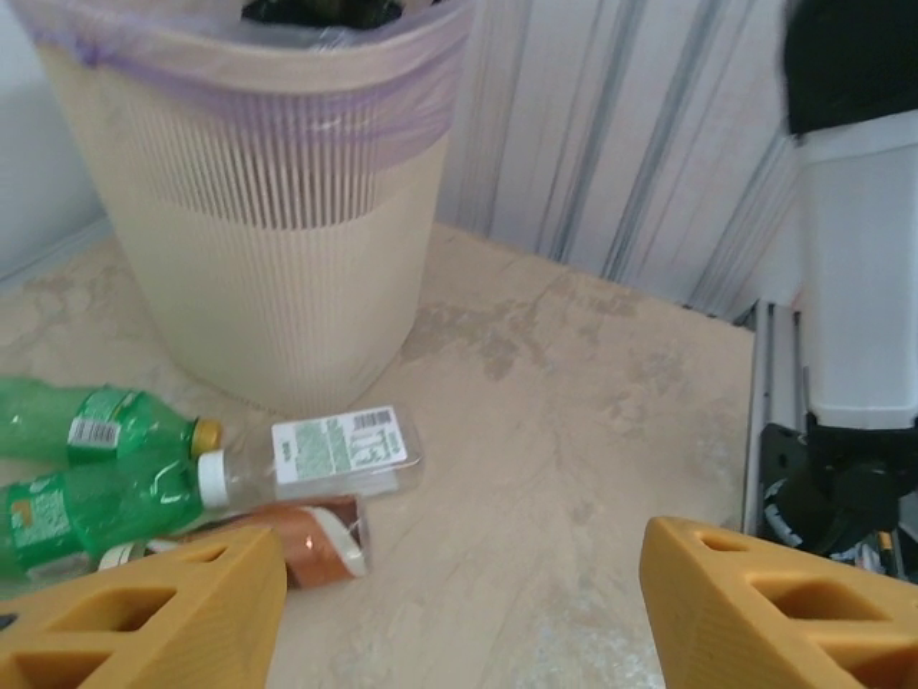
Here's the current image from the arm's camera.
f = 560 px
Query: If the gripper must move toward the green bottles near x=86, y=481, should it shift right or left in the camera image?
Result: left
Query: Which way should the camera pan to push the bin near x=273, y=244 further from the centre of the view, left or right?
Result: right
Query: Drawing a vertical divider line midway between the green bottles near x=86, y=481 and the labelled bottle near x=337, y=445, which side of it is the labelled bottle near x=337, y=445 on, right or left?
Result: right
